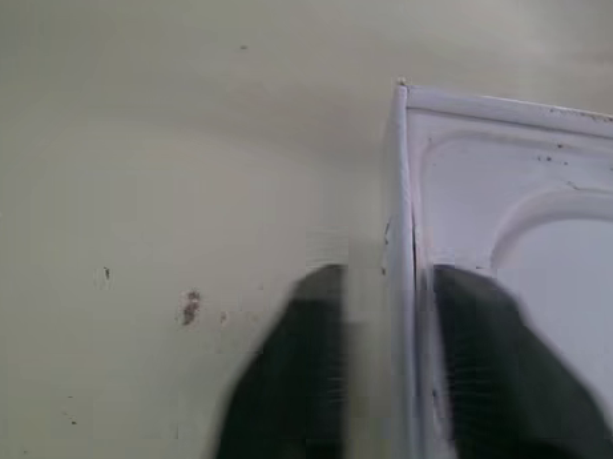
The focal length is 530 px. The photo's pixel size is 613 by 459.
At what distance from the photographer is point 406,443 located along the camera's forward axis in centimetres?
8.5

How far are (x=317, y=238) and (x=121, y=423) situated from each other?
2.13 inches

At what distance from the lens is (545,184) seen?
11.9 cm

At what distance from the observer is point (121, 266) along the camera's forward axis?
11.6 cm

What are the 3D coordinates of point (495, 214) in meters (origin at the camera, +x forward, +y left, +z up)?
(0.115, -0.042, 0.003)

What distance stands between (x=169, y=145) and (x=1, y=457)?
0.246 feet

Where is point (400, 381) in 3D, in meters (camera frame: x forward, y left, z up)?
(0.091, -0.017, -0.027)

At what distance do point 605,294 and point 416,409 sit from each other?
0.180ft

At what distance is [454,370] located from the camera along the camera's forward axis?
0.259 feet

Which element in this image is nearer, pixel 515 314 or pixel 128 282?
pixel 515 314

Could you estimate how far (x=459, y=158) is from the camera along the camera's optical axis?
0.392ft

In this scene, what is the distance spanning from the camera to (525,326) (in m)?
0.077

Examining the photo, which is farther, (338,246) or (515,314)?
(338,246)

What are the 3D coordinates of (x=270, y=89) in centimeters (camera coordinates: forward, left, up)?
(14.4, 1.0, 3.8)

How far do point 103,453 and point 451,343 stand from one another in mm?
66

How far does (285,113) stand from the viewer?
140mm

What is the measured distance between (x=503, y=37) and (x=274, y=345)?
0.445 ft

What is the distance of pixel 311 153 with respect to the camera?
132mm

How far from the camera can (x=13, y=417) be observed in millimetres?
98

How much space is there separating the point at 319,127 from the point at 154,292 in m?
0.058
